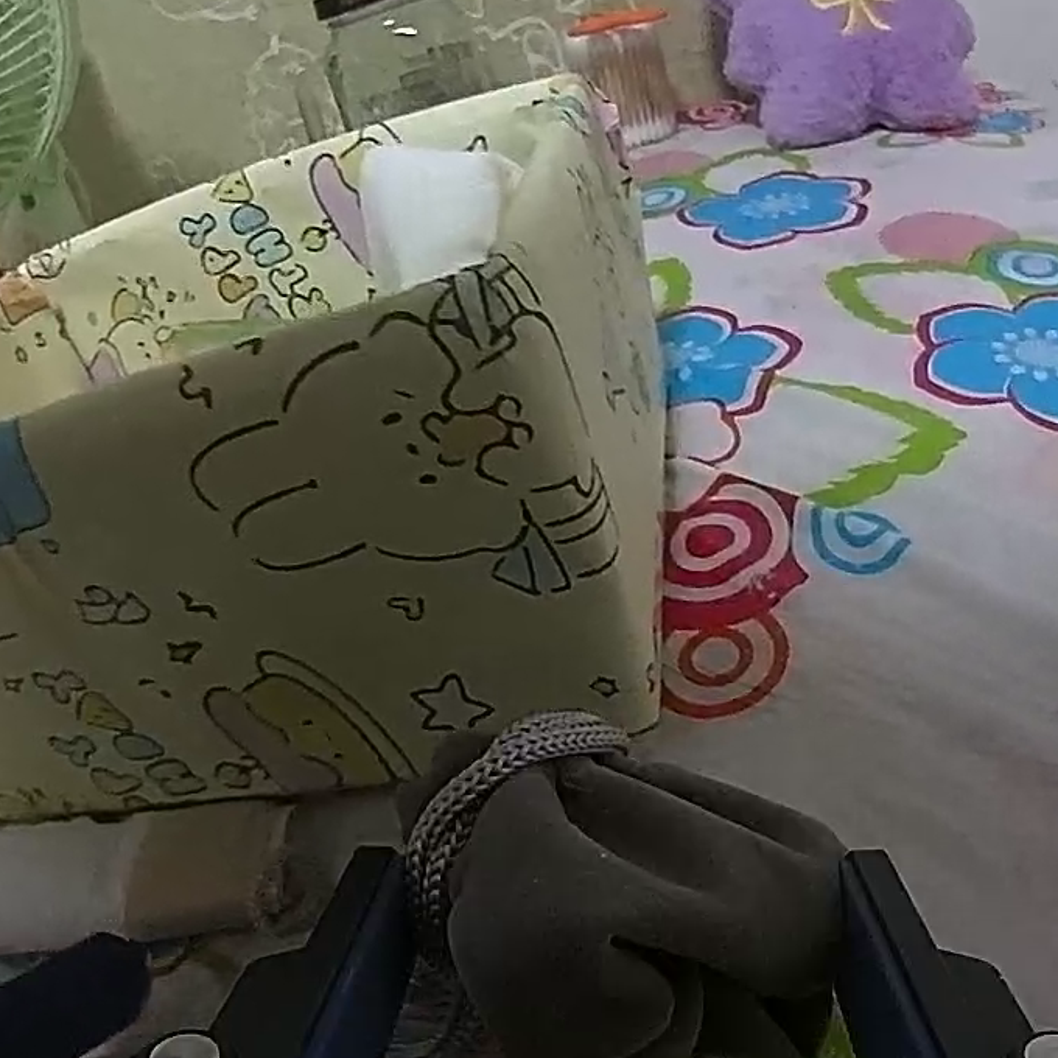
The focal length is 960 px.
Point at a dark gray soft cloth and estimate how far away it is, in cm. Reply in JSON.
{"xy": [640, 921], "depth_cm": 9.3}
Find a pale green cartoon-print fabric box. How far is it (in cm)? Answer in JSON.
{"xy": [122, 550], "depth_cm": 14.0}
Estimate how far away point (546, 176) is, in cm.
14.7
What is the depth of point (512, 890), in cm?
9.9
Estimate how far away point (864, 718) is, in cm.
17.5
